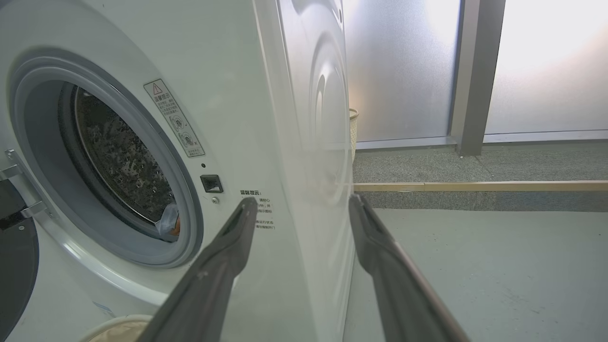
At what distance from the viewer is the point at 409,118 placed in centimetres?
115.8

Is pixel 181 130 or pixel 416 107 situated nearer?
pixel 181 130

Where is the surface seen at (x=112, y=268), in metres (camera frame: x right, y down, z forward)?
(-0.383, 0.201, 0.464)

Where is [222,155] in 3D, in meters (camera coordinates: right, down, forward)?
(-0.077, -0.014, 0.230)

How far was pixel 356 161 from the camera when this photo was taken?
1172mm

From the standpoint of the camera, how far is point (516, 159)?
37.54 inches

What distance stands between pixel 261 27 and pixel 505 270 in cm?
88.7

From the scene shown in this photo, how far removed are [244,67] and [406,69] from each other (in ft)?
3.548

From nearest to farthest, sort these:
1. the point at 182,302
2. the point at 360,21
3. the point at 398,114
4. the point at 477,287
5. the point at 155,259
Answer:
the point at 182,302, the point at 155,259, the point at 477,287, the point at 360,21, the point at 398,114

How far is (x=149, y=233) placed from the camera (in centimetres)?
47.9

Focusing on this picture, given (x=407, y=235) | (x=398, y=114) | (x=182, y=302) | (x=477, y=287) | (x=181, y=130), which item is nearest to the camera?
(x=182, y=302)

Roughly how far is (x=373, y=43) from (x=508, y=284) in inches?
39.85

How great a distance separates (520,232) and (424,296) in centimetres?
102.5

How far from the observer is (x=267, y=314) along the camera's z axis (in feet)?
1.083

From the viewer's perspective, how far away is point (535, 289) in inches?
23.06

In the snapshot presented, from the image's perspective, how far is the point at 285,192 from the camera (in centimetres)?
23.0

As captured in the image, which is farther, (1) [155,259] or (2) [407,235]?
(2) [407,235]

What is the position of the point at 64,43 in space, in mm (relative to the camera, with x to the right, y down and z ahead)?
(-264, -142, 246)

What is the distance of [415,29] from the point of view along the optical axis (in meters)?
0.972

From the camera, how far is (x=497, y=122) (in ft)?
3.460

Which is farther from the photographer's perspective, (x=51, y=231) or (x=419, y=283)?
(x=51, y=231)

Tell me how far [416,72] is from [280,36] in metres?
1.065

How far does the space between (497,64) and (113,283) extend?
1.459 meters
